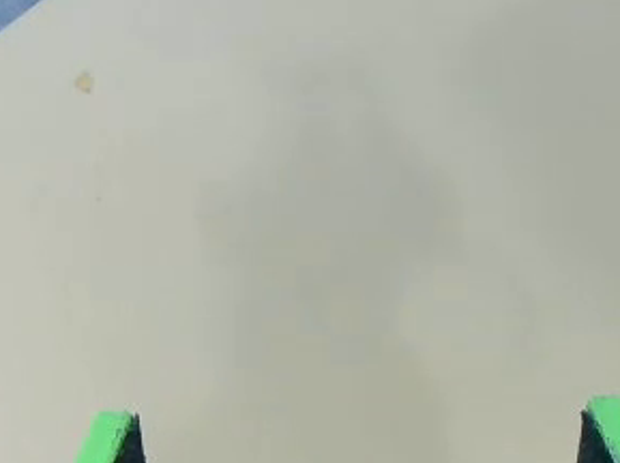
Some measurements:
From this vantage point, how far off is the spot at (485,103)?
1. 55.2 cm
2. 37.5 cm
1. 55.2 cm
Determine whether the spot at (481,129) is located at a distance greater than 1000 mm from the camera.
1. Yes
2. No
2. No
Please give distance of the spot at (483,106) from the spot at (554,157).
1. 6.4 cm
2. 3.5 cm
1. 6.4 cm
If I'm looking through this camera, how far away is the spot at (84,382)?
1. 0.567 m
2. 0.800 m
1. 0.567 m
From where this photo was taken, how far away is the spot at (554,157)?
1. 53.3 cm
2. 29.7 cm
1. 53.3 cm
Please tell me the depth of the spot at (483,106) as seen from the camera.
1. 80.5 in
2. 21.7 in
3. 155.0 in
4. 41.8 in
2. 21.7 in
